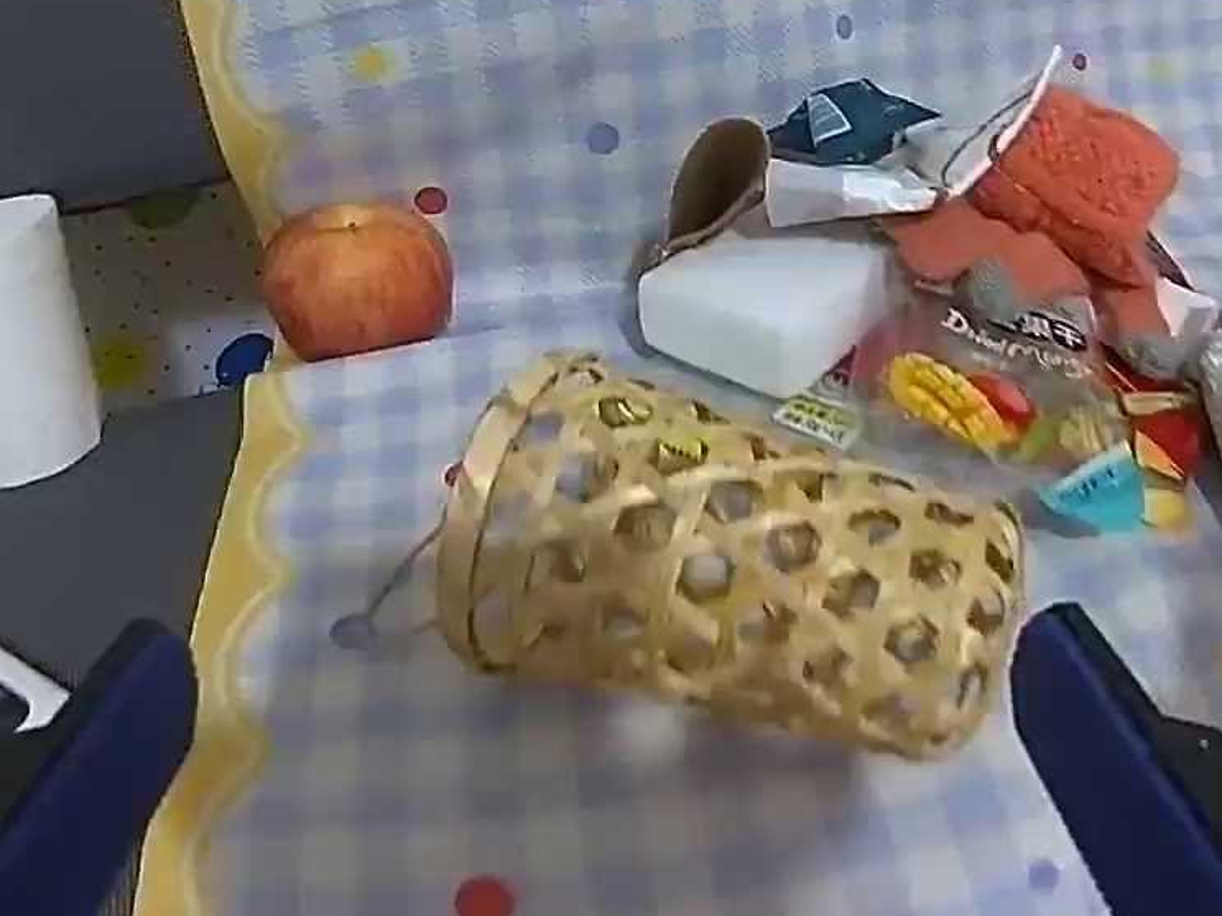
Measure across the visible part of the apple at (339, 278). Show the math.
True span ~ 8.1 cm
Edge pixels: (261, 291), (451, 261)
Span in pixels = sqrt((451 - 261)**2 + (291 - 261)**2) = 192 px
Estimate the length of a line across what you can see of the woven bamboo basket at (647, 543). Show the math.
True span ~ 6.8 cm
Edge pixels: (701, 706), (758, 428)
Span in pixels = sqrt((758 - 701)**2 + (706 - 428)**2) = 284 px
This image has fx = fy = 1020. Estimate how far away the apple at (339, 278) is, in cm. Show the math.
Distance = focal length * true span / span in pixels = 1020 * 8.1 / 192 = 43.0 cm
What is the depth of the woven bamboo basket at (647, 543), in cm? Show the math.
Distance = focal length * true span / span in pixels = 1020 * 6.8 / 284 = 24.4 cm
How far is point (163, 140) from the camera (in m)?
0.394
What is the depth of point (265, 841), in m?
0.242
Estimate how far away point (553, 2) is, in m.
0.404
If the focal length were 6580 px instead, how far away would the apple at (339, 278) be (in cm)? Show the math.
Distance = focal length * true span / span in pixels = 6580 * 8.1 / 192 = 277.6 cm
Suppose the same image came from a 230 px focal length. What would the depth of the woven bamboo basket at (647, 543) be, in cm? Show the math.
Distance = focal length * true span / span in pixels = 230 * 6.8 / 284 = 5.5 cm
